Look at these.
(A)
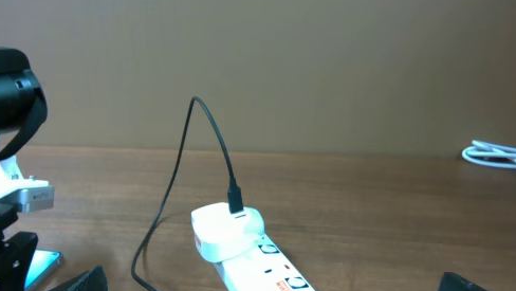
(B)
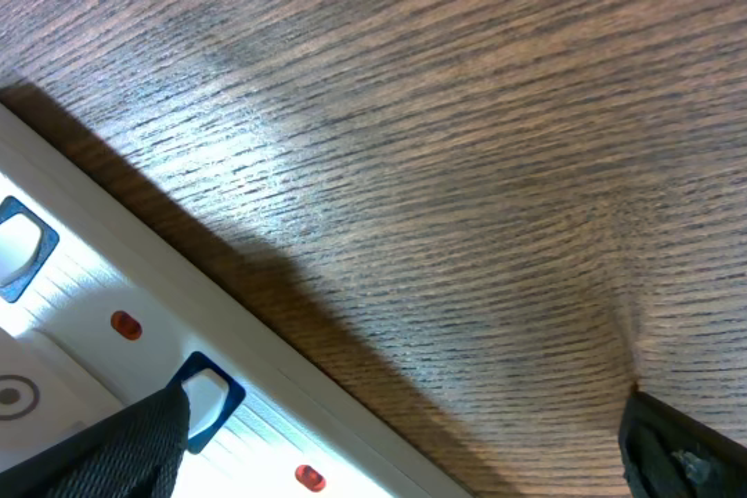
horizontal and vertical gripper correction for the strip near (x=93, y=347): left by 7 centimetres, up by 1 centimetre
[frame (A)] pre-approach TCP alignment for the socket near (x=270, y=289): left by 0 centimetres, down by 16 centimetres
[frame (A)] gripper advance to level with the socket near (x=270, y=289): 16 centimetres
